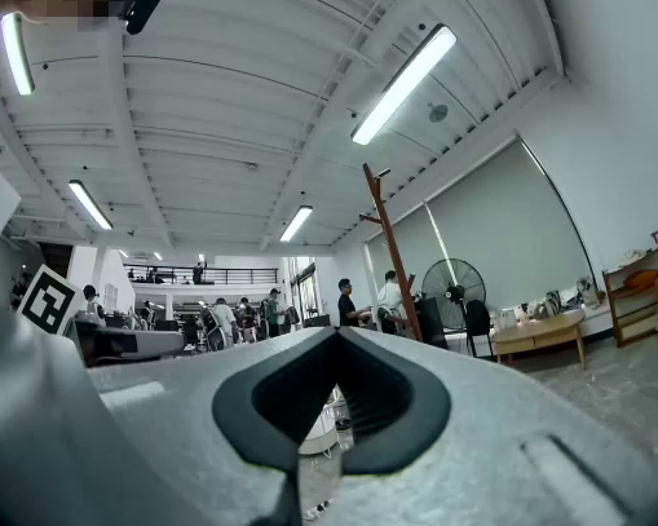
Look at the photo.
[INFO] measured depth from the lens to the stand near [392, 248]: 0.70 m
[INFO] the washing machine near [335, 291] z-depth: no washing machine in this image
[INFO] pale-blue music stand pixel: not in the image
